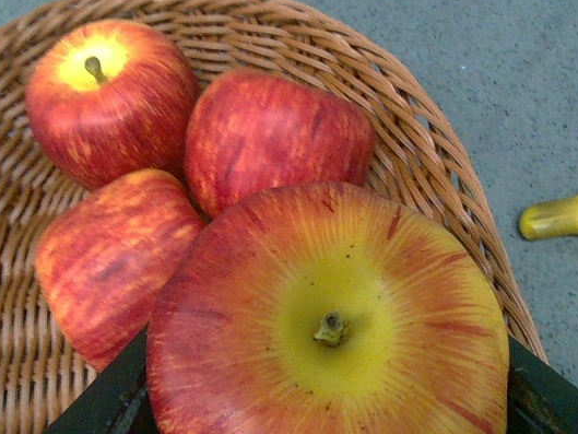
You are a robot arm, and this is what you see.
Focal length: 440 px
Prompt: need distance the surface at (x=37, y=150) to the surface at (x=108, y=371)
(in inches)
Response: 7.2 inches.

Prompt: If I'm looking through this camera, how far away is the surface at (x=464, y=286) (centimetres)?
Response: 7.3 centimetres.

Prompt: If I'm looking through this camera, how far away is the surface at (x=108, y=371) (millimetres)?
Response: 66 millimetres.

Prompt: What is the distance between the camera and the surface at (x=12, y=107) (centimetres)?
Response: 19.9 centimetres.

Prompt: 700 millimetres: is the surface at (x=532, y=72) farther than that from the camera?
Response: No.

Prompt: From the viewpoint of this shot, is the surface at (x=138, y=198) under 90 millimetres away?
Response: No.

